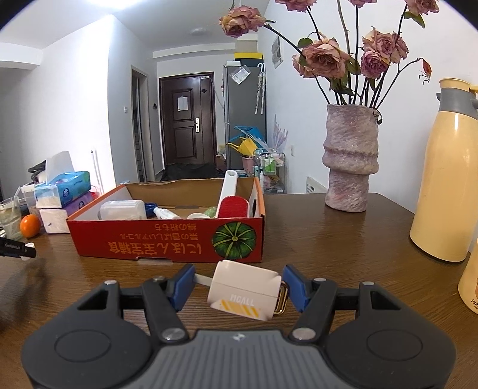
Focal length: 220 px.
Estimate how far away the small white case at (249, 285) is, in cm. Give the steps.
Real size ≈ 3.0 cm
Opposite edges: (242, 316), (255, 266)
Size in the image = √((255 - 242)² + (316 - 266)²) = 52 px
Depth = focal length · real size / size in the image = 220 · 3.0 / 52 = 12.7 cm
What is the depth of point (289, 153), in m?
1.873
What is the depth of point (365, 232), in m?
0.375
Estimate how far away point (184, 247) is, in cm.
29.8
